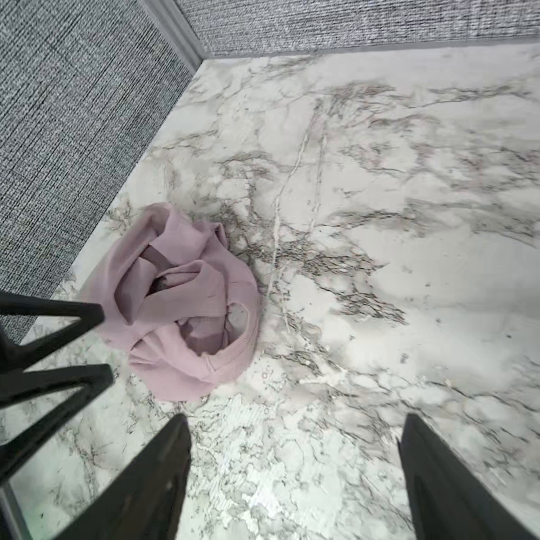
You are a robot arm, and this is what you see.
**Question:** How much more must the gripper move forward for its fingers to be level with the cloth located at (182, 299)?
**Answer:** ~20.7 cm

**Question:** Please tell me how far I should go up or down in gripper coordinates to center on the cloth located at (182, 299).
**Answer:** 9.2 cm down

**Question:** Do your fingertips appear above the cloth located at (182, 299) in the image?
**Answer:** nope

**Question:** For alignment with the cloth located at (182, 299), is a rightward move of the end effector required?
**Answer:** nope

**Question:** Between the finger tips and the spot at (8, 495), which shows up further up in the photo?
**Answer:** the finger tips

